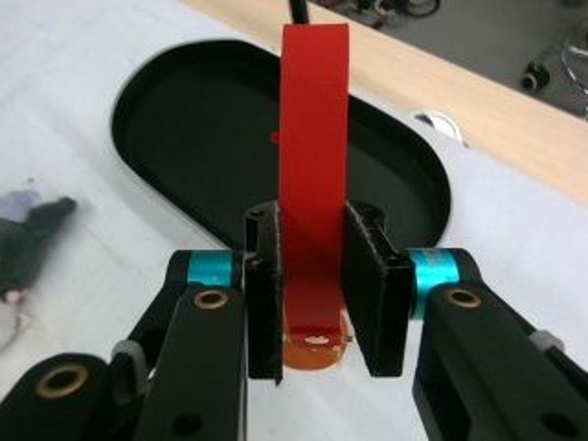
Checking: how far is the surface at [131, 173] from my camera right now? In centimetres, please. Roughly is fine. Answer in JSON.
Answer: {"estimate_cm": 34}
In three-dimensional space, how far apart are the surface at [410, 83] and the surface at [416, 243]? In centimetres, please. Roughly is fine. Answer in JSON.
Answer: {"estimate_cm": 17}
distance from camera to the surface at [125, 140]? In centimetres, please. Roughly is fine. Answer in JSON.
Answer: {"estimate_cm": 35}
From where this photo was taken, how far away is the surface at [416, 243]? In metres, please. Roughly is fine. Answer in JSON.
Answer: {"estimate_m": 0.29}
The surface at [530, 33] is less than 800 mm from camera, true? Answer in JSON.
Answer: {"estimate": false}
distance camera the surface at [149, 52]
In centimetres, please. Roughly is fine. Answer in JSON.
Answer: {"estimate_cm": 40}
